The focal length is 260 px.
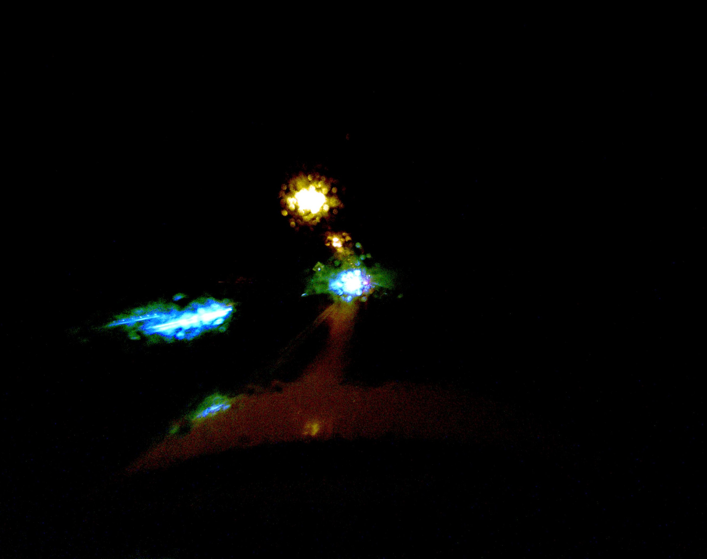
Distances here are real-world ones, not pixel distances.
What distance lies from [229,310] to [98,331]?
3858mm

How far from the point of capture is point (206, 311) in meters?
5.65

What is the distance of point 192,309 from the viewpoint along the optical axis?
218 inches

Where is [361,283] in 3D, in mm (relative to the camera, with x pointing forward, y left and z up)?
(37382, -398, -730)

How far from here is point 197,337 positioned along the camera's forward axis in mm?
5528

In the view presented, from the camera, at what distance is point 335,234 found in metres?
21.0

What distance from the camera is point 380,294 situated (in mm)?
26087

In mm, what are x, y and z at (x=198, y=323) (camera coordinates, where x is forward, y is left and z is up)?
(5557, 3370, -931)

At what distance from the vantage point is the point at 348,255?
3854 centimetres

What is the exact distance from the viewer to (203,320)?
5562mm

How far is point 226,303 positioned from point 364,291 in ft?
104

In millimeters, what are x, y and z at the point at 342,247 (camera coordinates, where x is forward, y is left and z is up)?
(27614, 1686, 3132)

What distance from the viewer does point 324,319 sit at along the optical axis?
10072 mm

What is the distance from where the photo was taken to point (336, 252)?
36.6m
